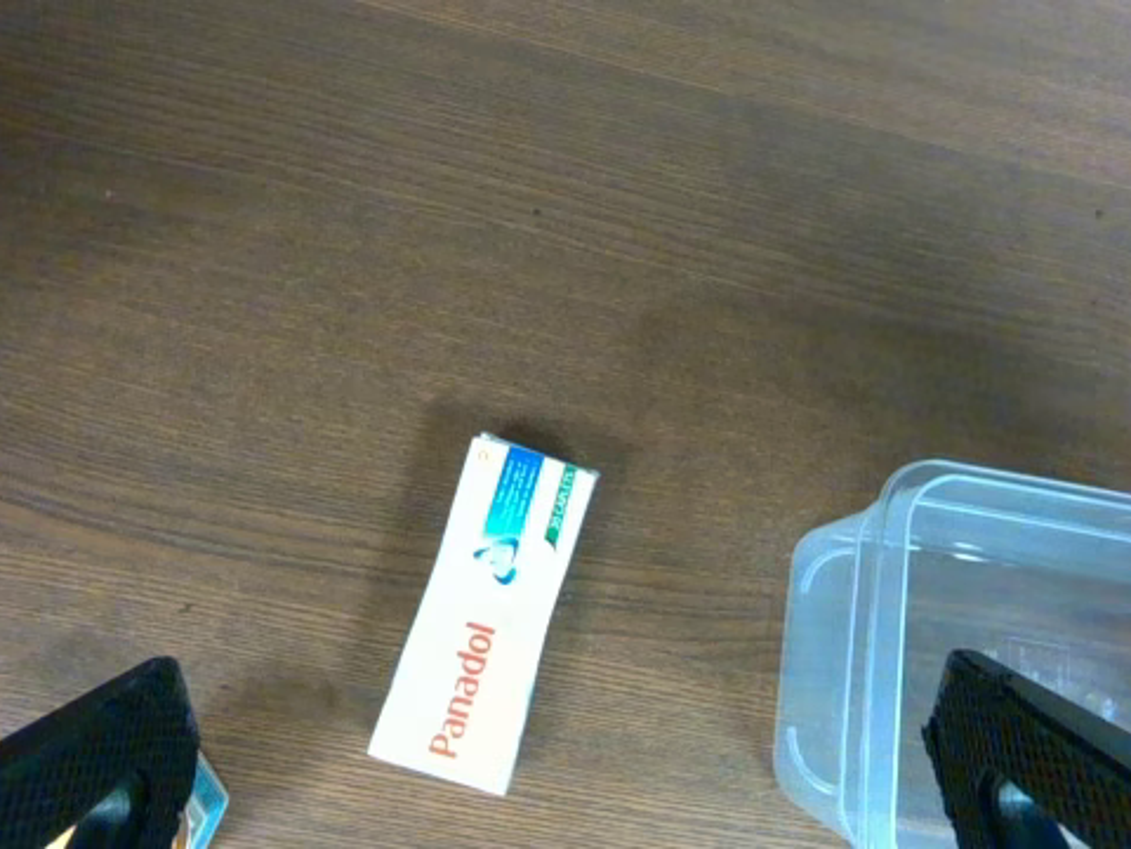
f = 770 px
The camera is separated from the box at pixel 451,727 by 271 millimeters.
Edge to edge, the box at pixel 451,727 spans 47 millimeters.
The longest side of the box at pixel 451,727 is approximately 120 millimeters.
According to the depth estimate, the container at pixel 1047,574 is 346 millimeters from the camera.
